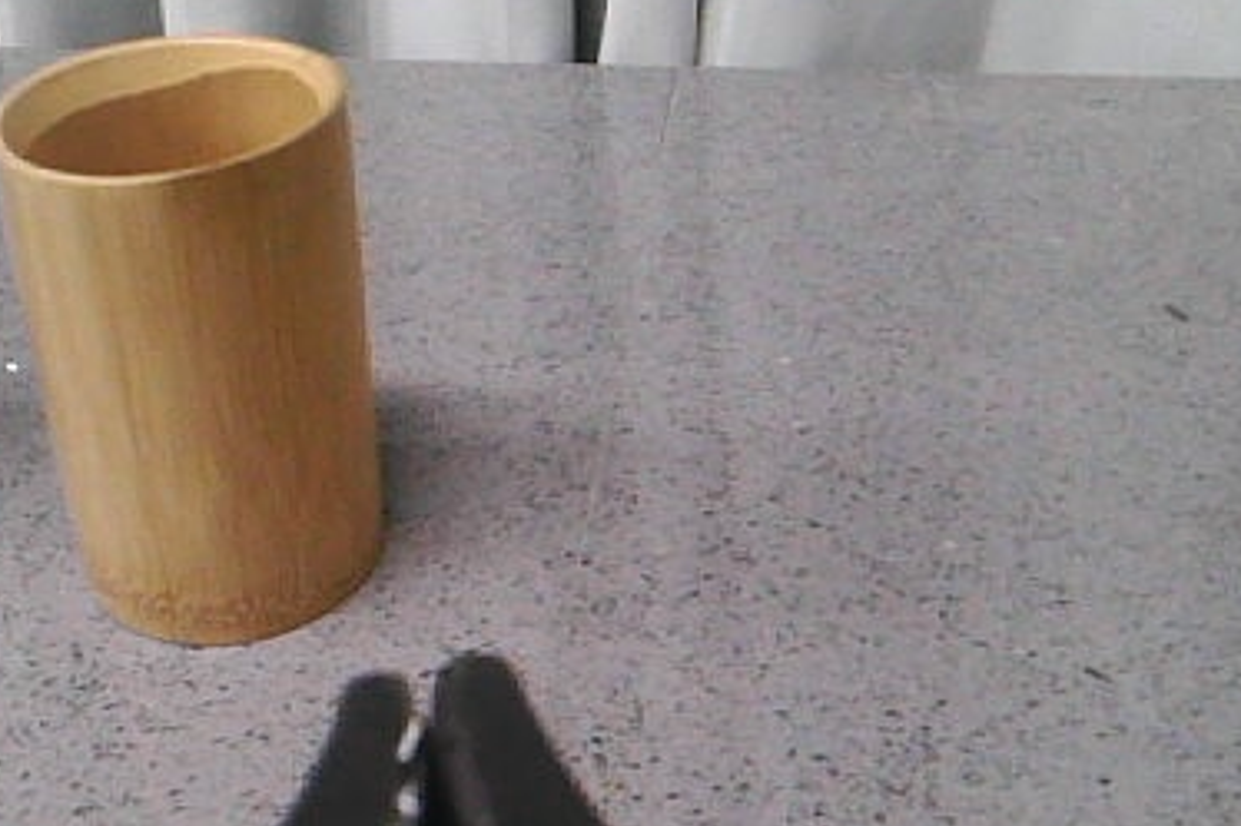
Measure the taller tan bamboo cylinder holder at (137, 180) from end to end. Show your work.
Physical size ≈ 14.7 cm
Opposite edges: (157, 42), (228, 642)
Size in the image = √((228 − 157)² + (642 − 42)²) = 604 px
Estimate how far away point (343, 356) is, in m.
0.377
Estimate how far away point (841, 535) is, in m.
0.425
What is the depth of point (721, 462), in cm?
45.4
